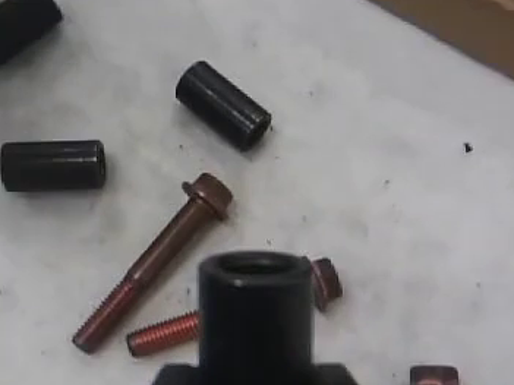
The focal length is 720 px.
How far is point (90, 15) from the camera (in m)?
0.287
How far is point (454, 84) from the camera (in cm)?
28.0
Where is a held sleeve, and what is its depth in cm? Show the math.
Pixel: (255, 368)
Endpoints: (201, 373), (311, 373)
Size in pixels = 311 - 201 = 110 px
Real size ≈ 1.6 cm
Depth = focal length · real size / size in pixels = 720 · 1.6 / 110 = 10.5 cm
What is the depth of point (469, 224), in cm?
26.2
